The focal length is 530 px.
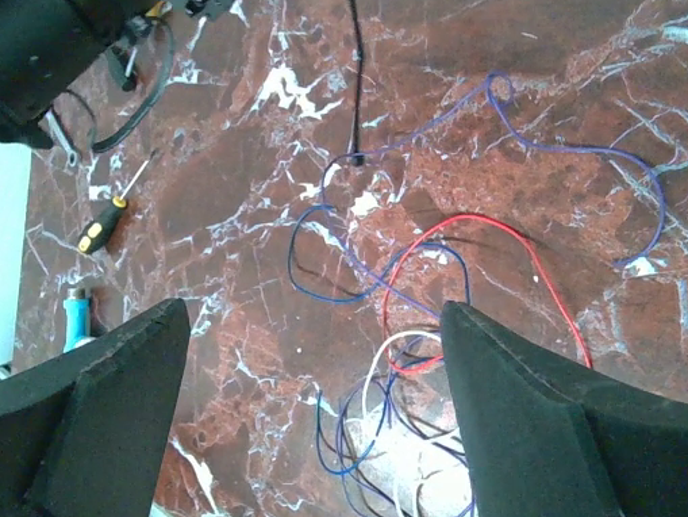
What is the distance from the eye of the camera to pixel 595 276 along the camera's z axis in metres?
0.281

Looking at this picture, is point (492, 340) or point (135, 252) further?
point (135, 252)

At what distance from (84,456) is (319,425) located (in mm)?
321

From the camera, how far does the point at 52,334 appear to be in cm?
66.5

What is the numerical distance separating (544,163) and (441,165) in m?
0.062

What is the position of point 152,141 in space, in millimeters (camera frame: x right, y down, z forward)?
(-196, -119, 527)

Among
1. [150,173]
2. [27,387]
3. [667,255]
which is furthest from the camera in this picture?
[150,173]

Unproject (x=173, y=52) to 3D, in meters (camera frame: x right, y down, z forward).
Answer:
(-0.168, -0.203, 0.507)

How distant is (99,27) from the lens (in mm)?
217

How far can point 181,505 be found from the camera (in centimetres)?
49.4

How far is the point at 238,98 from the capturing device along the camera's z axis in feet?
1.471

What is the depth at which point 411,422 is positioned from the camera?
34.6cm

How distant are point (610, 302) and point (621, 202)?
0.051 meters

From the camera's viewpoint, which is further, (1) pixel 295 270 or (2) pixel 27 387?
(1) pixel 295 270

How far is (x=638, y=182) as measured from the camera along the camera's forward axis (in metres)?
0.269

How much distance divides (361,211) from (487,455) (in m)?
0.268

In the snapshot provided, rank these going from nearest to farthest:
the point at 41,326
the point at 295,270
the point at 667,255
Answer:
the point at 667,255
the point at 295,270
the point at 41,326

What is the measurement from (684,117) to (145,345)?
0.265 meters

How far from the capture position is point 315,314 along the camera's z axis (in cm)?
39.5

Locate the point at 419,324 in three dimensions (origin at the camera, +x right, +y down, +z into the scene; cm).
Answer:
(4.8, 4.2, 34.3)

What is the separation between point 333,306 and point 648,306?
0.197 m

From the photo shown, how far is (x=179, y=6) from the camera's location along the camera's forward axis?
0.272m

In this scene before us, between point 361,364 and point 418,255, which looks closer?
point 418,255
